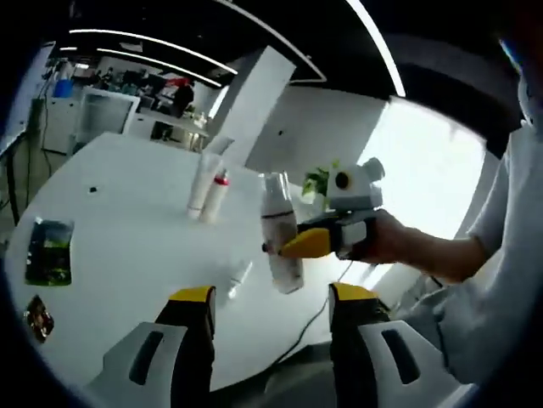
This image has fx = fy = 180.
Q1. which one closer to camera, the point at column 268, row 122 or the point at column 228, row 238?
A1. point at column 228, row 238

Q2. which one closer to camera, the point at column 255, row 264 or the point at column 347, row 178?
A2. point at column 347, row 178

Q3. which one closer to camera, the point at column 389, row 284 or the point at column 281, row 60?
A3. point at column 389, row 284

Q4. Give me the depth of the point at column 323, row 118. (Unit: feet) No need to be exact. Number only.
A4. 9

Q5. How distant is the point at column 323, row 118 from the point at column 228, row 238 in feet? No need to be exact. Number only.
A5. 10

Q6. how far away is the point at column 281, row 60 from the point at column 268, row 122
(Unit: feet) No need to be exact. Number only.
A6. 5

